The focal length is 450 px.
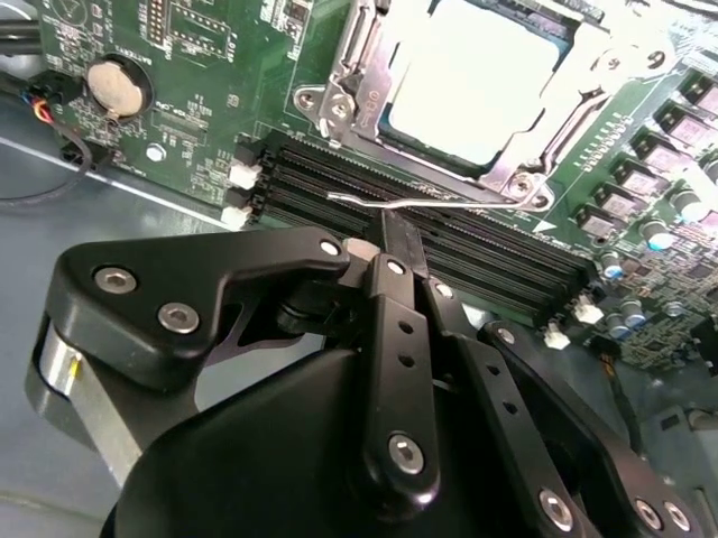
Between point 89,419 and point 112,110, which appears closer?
point 89,419

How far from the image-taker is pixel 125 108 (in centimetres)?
16.7

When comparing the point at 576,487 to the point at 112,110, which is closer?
the point at 576,487

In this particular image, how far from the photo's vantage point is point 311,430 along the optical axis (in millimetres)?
68

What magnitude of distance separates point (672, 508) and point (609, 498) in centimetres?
1.3

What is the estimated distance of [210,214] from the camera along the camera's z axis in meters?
0.198

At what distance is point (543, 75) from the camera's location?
0.445ft

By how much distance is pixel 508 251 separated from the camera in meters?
0.190

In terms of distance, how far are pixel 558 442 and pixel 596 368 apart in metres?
0.144

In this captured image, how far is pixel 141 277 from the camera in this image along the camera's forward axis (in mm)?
75

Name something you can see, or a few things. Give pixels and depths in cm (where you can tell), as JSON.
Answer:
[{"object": "cpu", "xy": [477, 80], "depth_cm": 13.9}, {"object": "thin wire socket lever", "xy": [449, 204]}, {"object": "green motherboard", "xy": [201, 67], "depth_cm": 15.8}]

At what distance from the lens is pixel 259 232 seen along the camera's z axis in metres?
0.104

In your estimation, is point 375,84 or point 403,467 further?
point 375,84

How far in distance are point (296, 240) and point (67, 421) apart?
2.31 inches

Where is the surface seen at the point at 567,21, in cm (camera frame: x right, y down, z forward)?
(6.0, -7.0, 12.7)

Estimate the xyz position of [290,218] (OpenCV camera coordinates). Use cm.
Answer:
(-2.9, -2.1, 19.3)

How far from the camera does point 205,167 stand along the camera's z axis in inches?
7.36

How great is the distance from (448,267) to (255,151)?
9.7 centimetres
